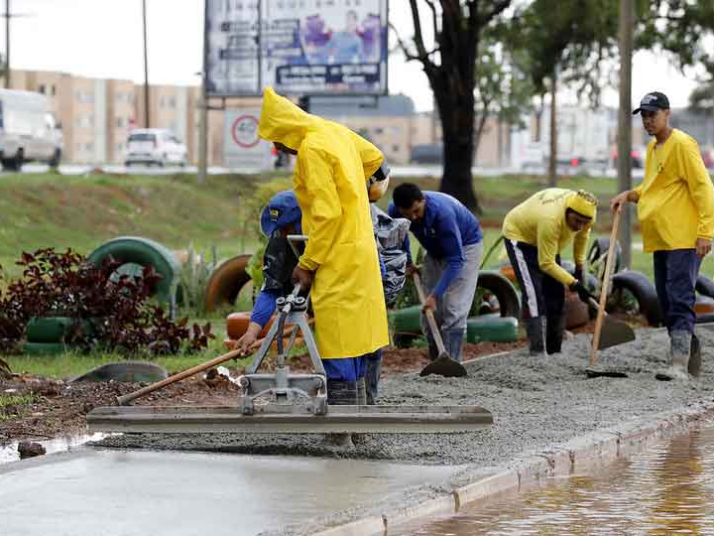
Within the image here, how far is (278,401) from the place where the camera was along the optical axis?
816 cm

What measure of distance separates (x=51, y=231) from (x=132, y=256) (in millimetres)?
14409

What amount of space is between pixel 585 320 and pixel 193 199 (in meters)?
23.0

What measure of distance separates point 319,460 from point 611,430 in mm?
1930

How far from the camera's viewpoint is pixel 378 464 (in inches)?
317

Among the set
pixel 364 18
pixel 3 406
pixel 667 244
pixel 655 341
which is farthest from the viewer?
pixel 364 18

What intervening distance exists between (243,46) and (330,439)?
104ft

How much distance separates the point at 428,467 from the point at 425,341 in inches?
221

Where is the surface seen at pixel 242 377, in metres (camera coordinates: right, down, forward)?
(-0.56, 0.53, 8.20)

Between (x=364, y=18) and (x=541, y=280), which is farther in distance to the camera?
(x=364, y=18)

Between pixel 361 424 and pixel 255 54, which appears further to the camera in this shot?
pixel 255 54

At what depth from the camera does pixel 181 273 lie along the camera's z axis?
16.5 m

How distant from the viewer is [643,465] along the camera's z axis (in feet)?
28.8

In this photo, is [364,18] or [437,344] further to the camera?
[364,18]

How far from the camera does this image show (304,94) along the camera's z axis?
3972cm

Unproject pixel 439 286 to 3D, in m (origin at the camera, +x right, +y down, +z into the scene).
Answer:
(0.55, 0.12, 11.25)

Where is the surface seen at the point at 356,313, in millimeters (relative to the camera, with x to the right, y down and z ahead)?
(-2, 221, 8289)

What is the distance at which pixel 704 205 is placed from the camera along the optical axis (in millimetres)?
11541

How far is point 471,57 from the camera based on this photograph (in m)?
36.8

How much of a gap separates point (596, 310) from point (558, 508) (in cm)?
615

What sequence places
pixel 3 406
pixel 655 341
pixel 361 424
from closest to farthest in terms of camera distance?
pixel 361 424, pixel 3 406, pixel 655 341

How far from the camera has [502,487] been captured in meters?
7.77

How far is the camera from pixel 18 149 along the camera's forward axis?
4559cm
